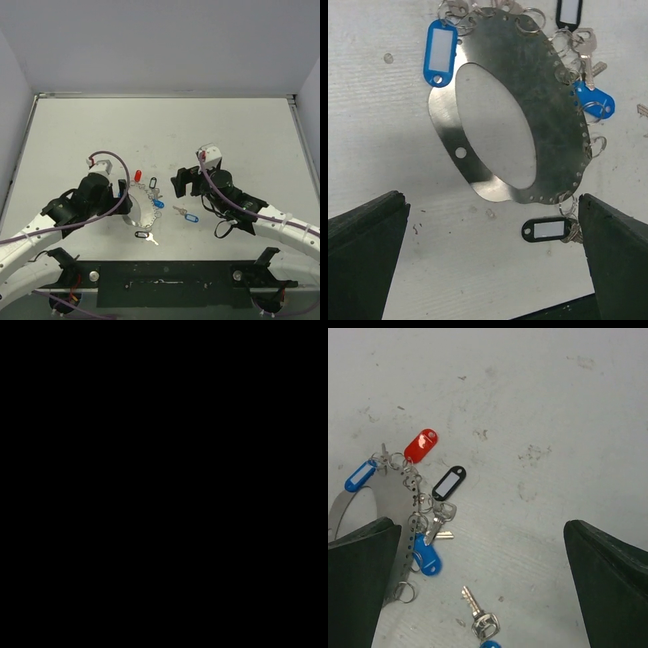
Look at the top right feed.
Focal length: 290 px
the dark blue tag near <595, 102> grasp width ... 0.024m
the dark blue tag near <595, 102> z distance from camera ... 0.258m
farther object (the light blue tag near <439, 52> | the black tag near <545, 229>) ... the black tag
